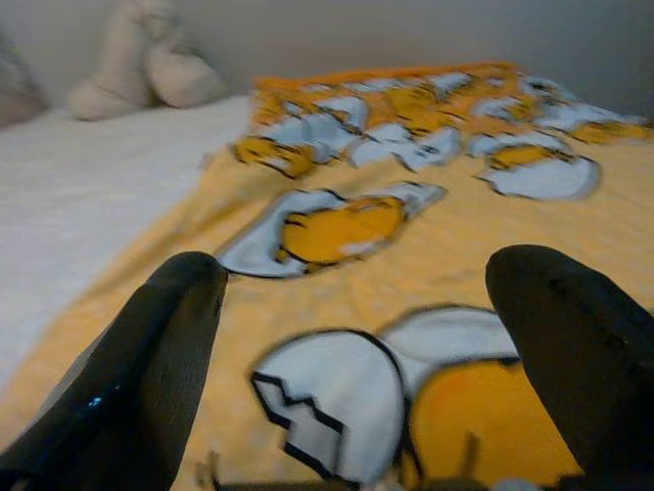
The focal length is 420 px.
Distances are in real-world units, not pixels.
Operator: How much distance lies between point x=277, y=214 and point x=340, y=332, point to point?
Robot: It's about 17 cm.
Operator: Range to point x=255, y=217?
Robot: 43 cm from the camera.
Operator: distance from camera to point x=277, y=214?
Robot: Around 43 cm.
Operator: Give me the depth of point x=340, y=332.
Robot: About 31 cm from the camera.
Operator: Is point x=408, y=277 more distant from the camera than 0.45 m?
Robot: no
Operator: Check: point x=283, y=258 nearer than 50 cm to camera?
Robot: yes
